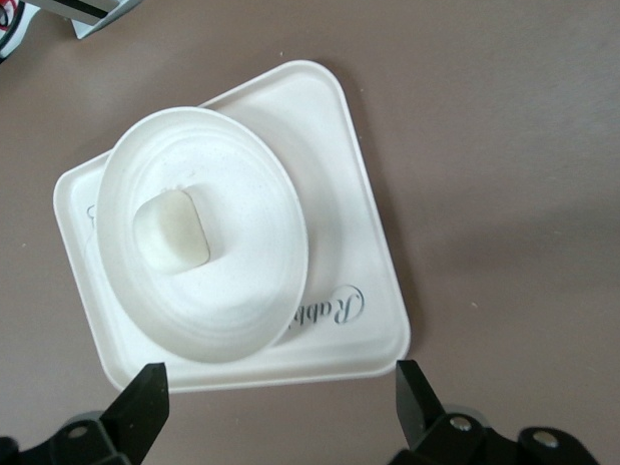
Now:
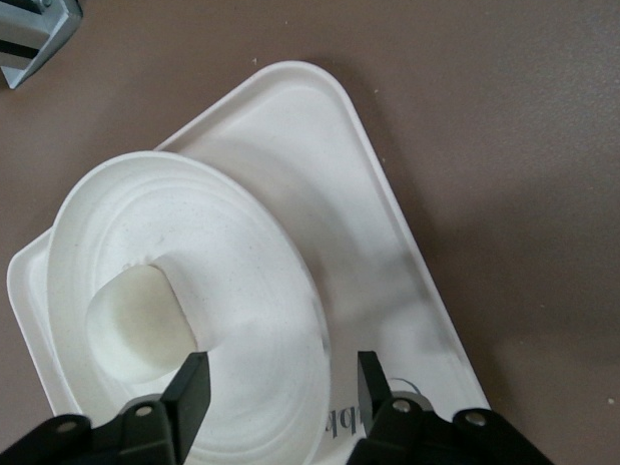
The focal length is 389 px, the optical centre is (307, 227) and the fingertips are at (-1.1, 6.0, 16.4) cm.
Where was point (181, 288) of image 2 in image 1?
[203, 210]
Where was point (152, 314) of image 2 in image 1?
[183, 225]
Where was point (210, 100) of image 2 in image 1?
[245, 77]
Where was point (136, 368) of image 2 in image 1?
[171, 260]
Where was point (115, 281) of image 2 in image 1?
[157, 198]
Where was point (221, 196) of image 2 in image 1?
[244, 147]
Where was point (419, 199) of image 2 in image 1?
[379, 167]
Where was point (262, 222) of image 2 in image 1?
[272, 169]
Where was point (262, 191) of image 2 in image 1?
[276, 147]
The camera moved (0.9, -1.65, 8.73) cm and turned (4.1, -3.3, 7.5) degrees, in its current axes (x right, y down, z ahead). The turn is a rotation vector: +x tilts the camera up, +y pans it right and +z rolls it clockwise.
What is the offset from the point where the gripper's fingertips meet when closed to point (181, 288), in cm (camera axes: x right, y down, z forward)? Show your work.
In image 1: (203, 210)
Lens distortion: small
Without the rotation = (203, 210) rotated by (-4.1, 3.3, -7.5) degrees = (227, 250)
Shift in x = 227 − 181 = 46 px
Pixels from centre = 227 − 307 = -80 px
Depth = (focal length × move right − pixels from centre × move ahead) / shift = (389 × 0.9 − (-80) × 8.73) / 46 = (350.1 − (-698.4)) / 46 = 1048.5 / 46 = 22.8 cm
Right of the camera = (x − centre x) × depth / focal length = (181 − 307) × 22.8 / 389 = -7.4 cm
Down from the camera = (y − centre y) × depth / focal length = (288 − 227) × 22.8 / 389 = 3.6 cm
From the fingertips = (right, down, depth) − fingertips = (-7.4, 3.6, 22.8) − (-1.1, 6.0, 16.4) = (-6.3, -2.4, 6.4) cm
Between the fingers? no
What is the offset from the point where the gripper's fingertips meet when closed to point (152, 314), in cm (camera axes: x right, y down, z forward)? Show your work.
In image 1: (183, 225)
Lens distortion: small
Without the rotation = (183, 225) rotated by (-4.1, 3.3, -7.5) degrees = (209, 267)
Shift in x = 209 − 152 = 57 px
Pixels from centre = 209 − 307 = -98 px
Depth = (focal length × move right − pixels from centre × move ahead) / shift = (389 × 0.9 − (-98) × 8.73) / 57 = (350.1 − (-855.54)) / 57 = 1205.64 / 57 = 21.2 cm
Right of the camera = (x − centre x) × depth / focal length = (152 − 307) × 21.2 / 389 = -8.4 cm
Down from the camera = (y − centre y) × depth / focal length = (314 − 227) × 21.2 / 389 = 4.7 cm
From the fingertips = (right, down, depth) − fingertips = (-8.4, 4.7, 21.2) − (-1.1, 6.0, 16.4) = (-7.3, -1.3, 4.8) cm
Between the fingers? no
